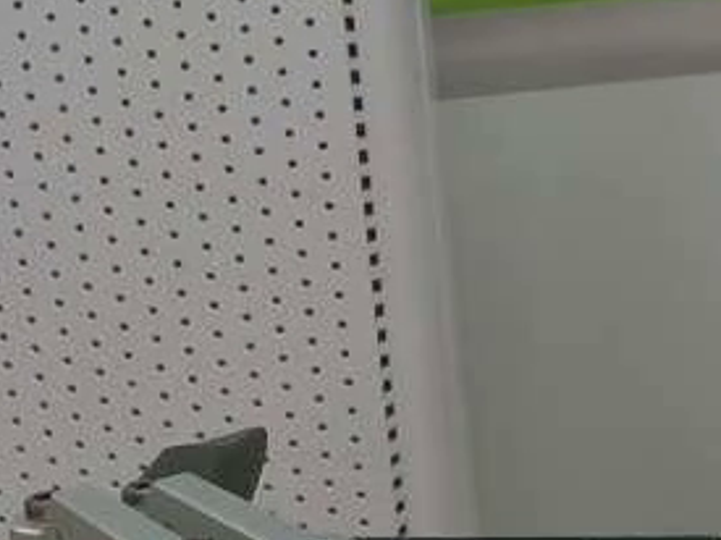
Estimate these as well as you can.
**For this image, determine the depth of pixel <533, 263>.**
Close to 106.1 centimetres.

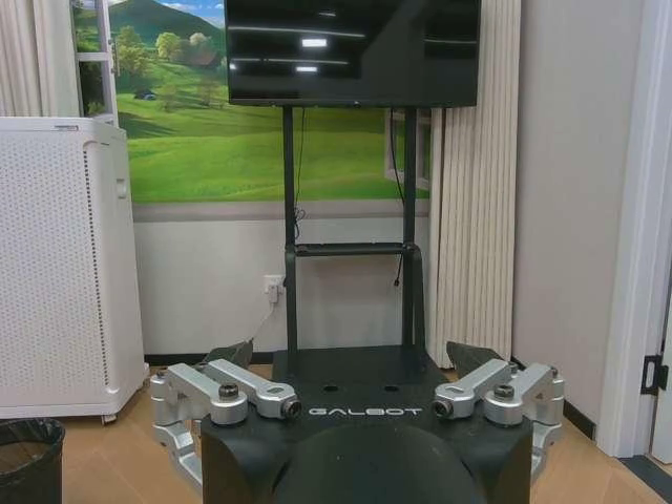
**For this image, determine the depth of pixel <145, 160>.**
Close to 179.7 centimetres.

